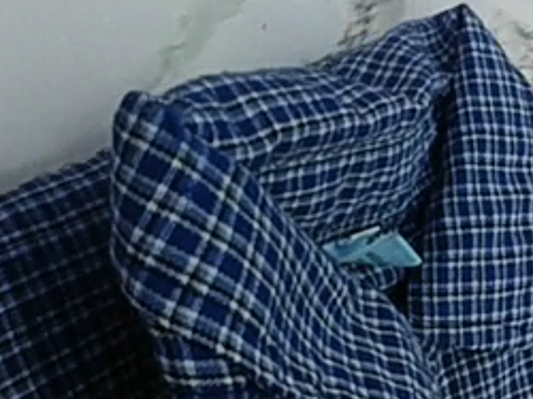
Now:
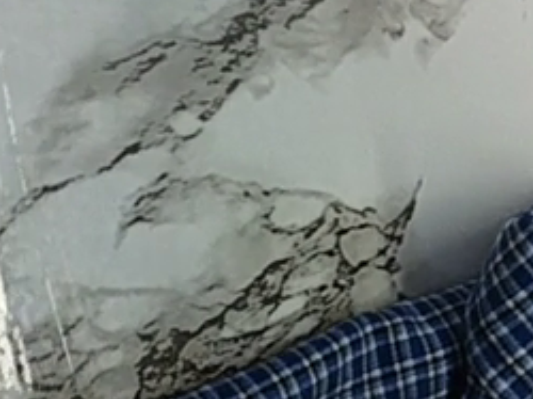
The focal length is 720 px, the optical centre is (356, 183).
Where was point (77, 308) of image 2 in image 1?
out of view
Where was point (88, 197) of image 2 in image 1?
out of view
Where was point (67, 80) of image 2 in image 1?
out of view
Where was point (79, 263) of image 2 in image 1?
out of view
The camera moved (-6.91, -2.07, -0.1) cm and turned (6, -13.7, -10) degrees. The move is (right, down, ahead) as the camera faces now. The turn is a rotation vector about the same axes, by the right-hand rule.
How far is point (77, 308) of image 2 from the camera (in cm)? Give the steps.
In image 1: out of view, so can't triangulate
Estimated depth ~ 12.0 cm
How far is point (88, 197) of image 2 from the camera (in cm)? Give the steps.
In image 1: out of view, so can't triangulate
Estimated depth ~ 12.3 cm
